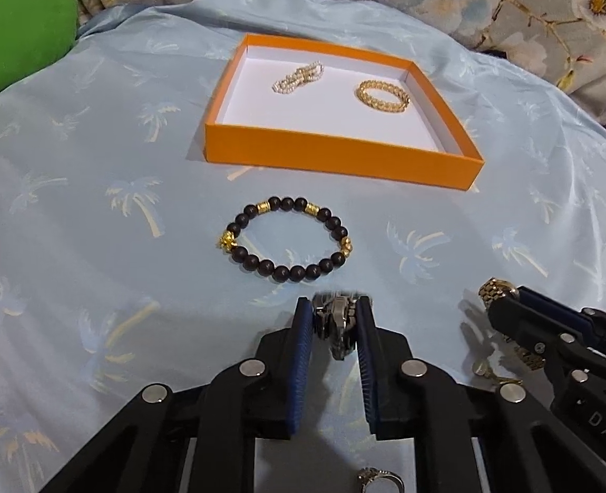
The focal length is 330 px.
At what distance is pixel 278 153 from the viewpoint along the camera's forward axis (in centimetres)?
20.7

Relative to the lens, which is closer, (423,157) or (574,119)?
(423,157)

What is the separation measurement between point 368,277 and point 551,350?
10.2cm

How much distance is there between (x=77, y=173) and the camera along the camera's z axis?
184 millimetres

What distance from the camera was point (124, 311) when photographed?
0.450 ft

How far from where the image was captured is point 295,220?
19.1 centimetres

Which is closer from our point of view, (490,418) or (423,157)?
(490,418)

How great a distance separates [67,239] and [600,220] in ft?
1.639

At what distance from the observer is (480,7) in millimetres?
374

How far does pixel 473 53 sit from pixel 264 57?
38.7 centimetres

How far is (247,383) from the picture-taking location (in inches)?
2.90

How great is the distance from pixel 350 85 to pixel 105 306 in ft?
1.018

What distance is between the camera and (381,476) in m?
0.108

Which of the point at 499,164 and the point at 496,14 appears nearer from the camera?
the point at 499,164

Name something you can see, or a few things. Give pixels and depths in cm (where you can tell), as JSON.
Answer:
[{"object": "orange tray", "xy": [341, 153], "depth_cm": 20.8}, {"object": "gold bangle", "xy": [381, 95]}, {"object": "black bead bracelet", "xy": [286, 239]}, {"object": "silver watch", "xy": [341, 325], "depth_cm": 12.4}]

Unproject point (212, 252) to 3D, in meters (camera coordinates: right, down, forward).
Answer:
(-0.048, 0.004, 0.167)

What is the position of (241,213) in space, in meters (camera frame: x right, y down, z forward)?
(-0.035, -0.018, 0.182)

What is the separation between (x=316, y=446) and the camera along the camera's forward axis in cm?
11.5
